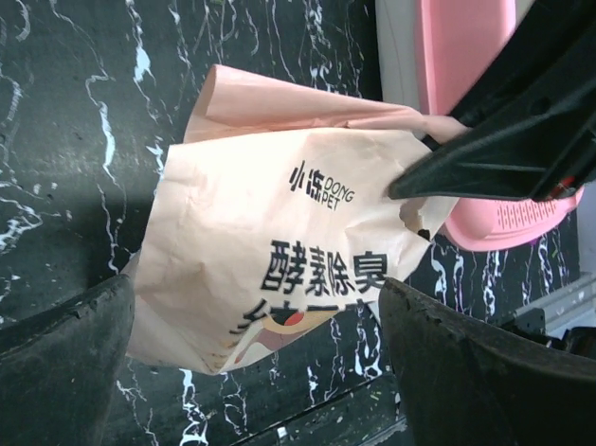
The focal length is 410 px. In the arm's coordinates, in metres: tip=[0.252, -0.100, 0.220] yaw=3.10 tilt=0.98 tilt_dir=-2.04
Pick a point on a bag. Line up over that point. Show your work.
Bag: pixel (279, 239)
Going straight down, the gripper lands at: (238, 276)
Error right in the image ≈ 0.019 m
Error up in the image ≈ 0.014 m
Image right, in the arm's axes = (cos(yaw), sin(yaw)) = (cos(3.10), sin(3.10)) = (-0.999, 0.042)
Image up, in the arm's axes = (-sin(yaw), cos(yaw)) = (-0.042, -0.999)
Move = error right · image right + error up · image up = 0.019 · (-0.999, 0.042) + 0.014 · (-0.042, -0.999) = (-0.020, -0.013) m
Target = tip + move = (0.252, -0.100) + (-0.020, -0.013) = (0.232, -0.113) m
Length of the move = √((-0.020)² + (-0.013)²) = 0.024 m
Lined up already (within 0.02 m)? 0.024 ≥ 0.02, so no
